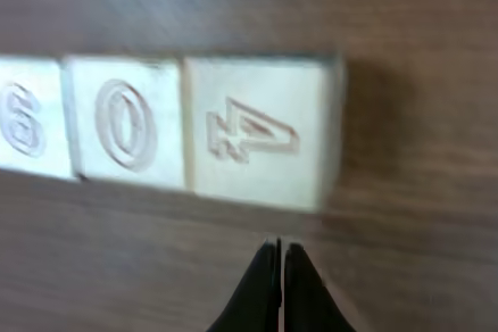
Break down the path from the hand to the cube near column 14, row 82 into its three gripper-frame parts. Use metres.
Estimate: 0.065 m left, 0.044 m up and 0.013 m forward.

